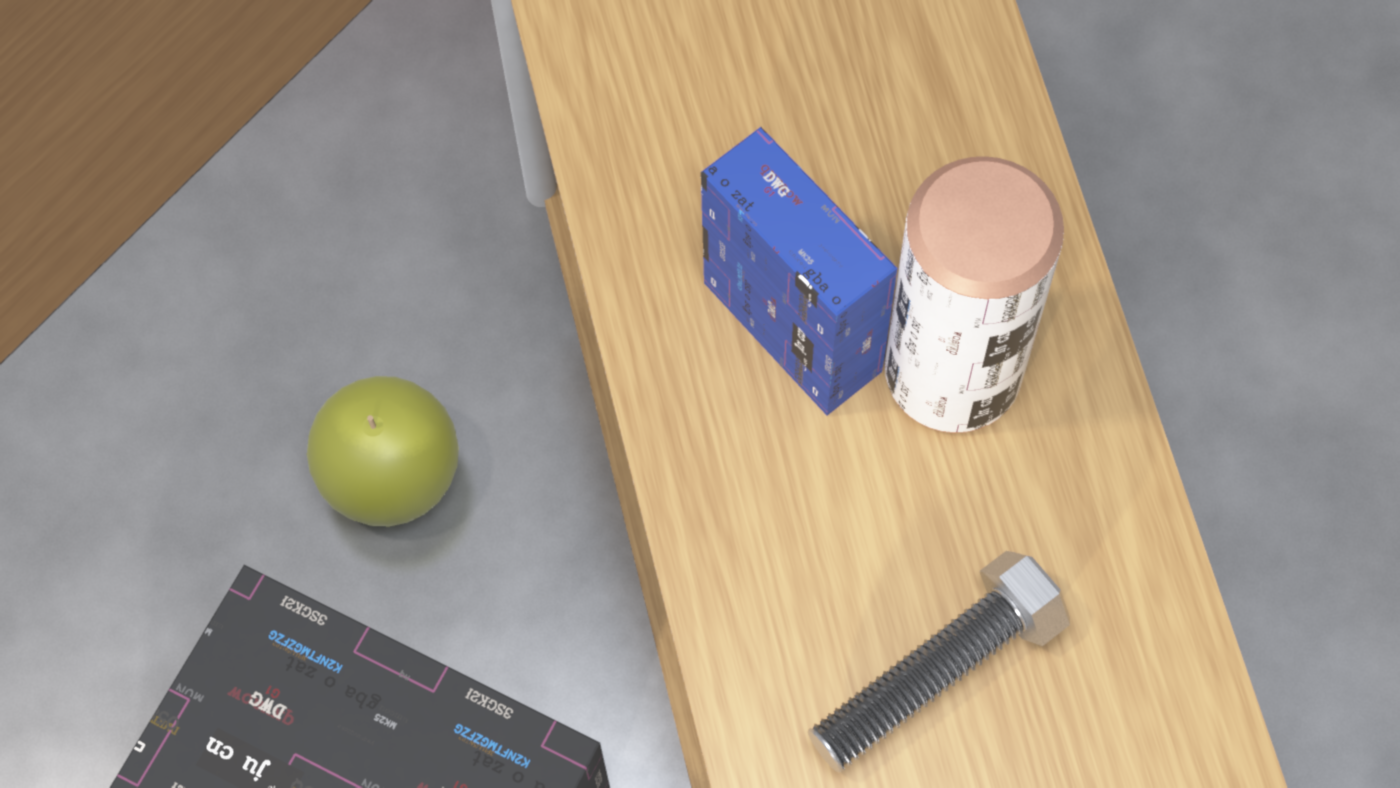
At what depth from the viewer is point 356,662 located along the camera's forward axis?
993 millimetres

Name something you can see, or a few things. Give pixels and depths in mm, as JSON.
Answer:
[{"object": "box", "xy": [795, 270], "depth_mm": 837}, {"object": "bolt", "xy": [947, 657], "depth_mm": 860}]

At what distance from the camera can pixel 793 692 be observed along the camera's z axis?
0.881 m

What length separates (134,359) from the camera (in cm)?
114.9

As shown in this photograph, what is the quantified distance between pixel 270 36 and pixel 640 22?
126.8cm

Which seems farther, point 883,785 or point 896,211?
point 896,211

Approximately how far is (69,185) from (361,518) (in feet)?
3.788

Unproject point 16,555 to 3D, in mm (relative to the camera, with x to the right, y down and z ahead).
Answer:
(-318, 75, 1113)

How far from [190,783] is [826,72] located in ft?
1.277

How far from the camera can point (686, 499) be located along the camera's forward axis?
909 mm

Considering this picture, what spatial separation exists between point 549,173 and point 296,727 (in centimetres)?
30.9

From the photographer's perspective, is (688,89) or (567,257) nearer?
(688,89)

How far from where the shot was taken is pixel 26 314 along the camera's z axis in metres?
2.088

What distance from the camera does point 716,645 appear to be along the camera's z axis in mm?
888

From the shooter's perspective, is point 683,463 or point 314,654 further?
point 314,654

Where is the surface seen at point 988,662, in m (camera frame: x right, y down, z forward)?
(0.107, 0.099, 0.884)

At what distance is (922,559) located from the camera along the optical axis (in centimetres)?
89.9

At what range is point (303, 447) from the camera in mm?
1131
